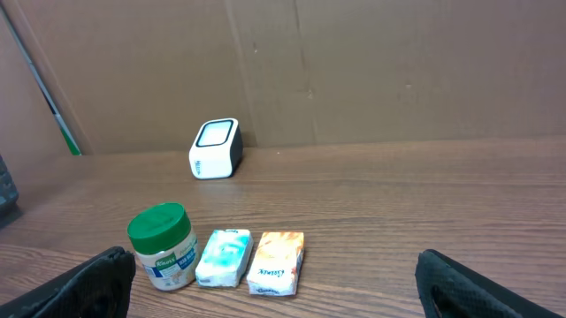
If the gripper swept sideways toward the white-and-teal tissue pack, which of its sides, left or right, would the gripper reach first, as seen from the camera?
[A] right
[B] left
A
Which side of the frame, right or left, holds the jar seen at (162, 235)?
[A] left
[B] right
A
